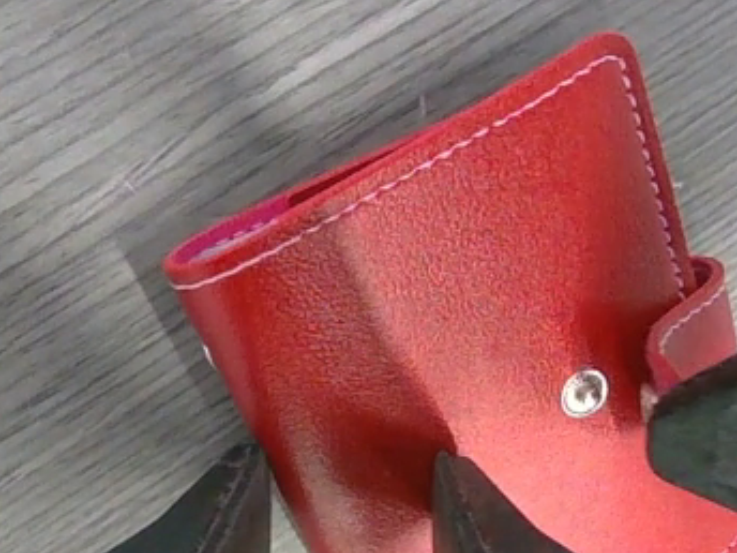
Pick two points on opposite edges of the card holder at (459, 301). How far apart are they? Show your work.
Actual size ≈ 8.0 cm
Edges: (287, 503), (722, 281)
Apparent size = √((722 − 287)² + (503 − 281)²) = 488 px
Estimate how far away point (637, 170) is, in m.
0.141
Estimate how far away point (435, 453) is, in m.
0.146
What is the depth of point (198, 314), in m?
0.129
